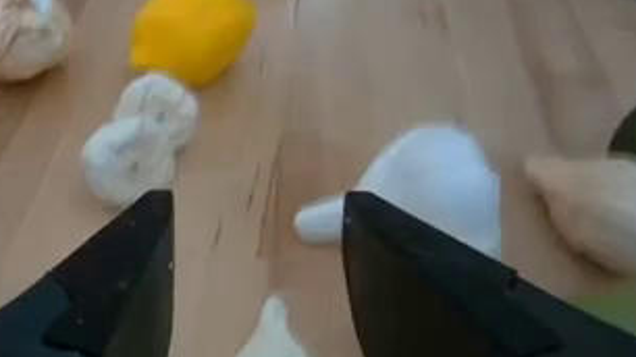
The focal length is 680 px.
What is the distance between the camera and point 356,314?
0.103m

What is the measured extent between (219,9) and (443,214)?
137 mm

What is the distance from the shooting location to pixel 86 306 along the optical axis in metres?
0.066

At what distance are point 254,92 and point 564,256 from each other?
6.00 inches

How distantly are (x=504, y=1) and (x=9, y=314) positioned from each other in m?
0.435

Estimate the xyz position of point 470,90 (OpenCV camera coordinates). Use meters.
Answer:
(0.079, -0.048, 0.373)

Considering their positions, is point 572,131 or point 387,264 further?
point 572,131

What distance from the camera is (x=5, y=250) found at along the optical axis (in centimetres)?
23.1

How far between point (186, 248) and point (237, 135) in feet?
0.224

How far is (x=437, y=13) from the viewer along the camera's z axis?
0.421m

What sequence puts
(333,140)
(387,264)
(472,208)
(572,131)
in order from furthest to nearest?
(572,131)
(333,140)
(472,208)
(387,264)

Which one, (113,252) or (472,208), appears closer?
(113,252)

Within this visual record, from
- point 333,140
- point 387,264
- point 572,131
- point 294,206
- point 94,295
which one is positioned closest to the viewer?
point 94,295

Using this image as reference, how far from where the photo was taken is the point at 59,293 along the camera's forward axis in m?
0.068

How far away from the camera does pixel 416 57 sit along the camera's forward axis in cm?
38.1

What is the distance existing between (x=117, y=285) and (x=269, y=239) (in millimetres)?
197

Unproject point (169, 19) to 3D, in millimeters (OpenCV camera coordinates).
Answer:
(-65, -70, 285)

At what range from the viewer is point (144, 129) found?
25.1 centimetres

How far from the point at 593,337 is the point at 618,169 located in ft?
0.813

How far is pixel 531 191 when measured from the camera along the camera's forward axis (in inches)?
12.85

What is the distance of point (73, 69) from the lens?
30.4 centimetres

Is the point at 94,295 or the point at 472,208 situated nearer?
the point at 94,295

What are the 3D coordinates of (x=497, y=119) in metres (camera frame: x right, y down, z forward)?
(0.090, -0.031, 0.360)
